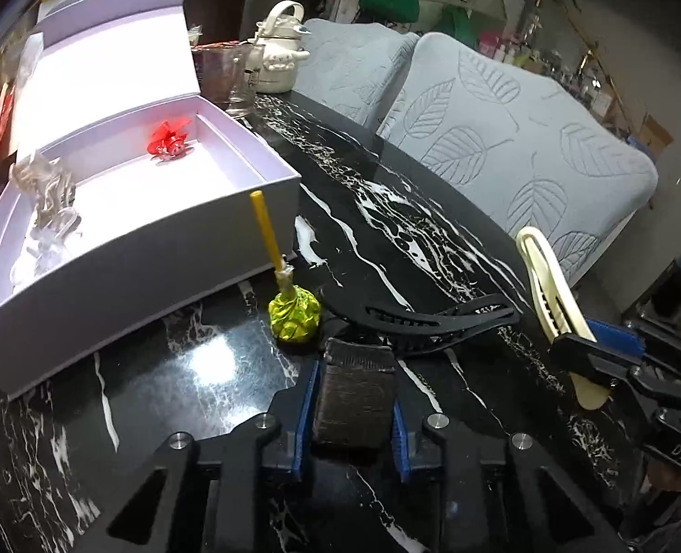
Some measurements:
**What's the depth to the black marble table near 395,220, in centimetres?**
Roughly 22.9cm from the viewpoint.

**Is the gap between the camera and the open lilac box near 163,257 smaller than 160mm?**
yes

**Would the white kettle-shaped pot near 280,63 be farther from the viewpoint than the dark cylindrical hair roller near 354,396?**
yes

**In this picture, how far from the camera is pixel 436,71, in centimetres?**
Somewhere near 36.5cm.

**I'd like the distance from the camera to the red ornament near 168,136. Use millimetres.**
Approximately 224mm.

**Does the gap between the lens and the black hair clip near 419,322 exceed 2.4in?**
yes

